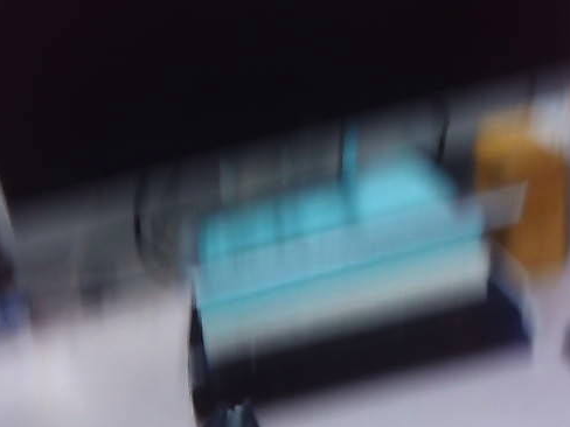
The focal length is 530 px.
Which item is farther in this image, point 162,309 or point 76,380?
point 162,309

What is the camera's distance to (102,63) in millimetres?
424

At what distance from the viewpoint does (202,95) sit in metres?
0.444

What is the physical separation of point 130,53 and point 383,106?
220 mm

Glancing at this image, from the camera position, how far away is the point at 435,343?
450 millimetres

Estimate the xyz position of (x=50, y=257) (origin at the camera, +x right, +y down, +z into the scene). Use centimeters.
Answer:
(-29.4, 5.5, 66.8)

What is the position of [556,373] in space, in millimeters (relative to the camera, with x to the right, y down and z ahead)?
(215, 127, 427)

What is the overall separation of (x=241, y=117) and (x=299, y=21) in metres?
0.092

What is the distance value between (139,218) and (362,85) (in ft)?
1.114

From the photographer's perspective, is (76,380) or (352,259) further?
(76,380)

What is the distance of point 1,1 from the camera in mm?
397

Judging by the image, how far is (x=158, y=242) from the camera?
2.215 ft

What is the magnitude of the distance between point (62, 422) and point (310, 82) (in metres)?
0.380

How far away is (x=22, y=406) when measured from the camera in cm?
52.2

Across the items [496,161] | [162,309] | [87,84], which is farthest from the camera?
[162,309]

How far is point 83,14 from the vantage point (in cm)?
40.8

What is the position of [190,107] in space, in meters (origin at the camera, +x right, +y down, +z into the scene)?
(-0.080, -0.089, 0.447)

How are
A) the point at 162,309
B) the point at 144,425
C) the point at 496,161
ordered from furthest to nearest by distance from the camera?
the point at 162,309 > the point at 496,161 > the point at 144,425

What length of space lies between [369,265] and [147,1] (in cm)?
28.3

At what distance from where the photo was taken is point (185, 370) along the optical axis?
1.710ft

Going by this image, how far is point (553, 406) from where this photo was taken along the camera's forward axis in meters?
0.400

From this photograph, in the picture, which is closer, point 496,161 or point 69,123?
point 69,123

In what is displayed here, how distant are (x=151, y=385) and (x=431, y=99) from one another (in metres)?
0.374
